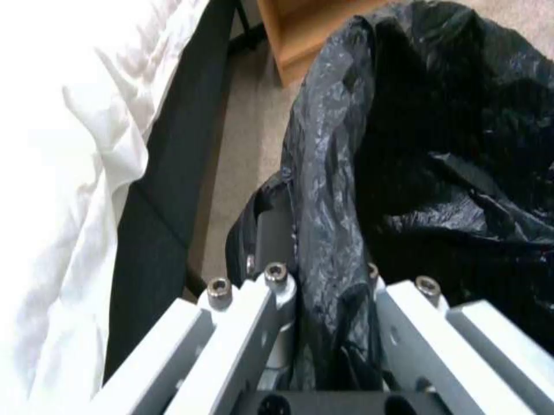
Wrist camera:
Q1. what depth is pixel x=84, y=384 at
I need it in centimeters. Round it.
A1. 17 centimeters, roughly.

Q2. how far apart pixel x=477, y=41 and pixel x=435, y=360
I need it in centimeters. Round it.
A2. Best guess: 15 centimeters.

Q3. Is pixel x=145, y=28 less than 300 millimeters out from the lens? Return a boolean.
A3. false

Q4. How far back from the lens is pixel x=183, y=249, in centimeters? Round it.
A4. 43 centimeters, roughly.

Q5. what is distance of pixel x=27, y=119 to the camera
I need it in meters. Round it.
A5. I'd estimate 0.18 meters.

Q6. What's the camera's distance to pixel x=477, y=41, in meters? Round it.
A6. Approximately 0.15 meters.

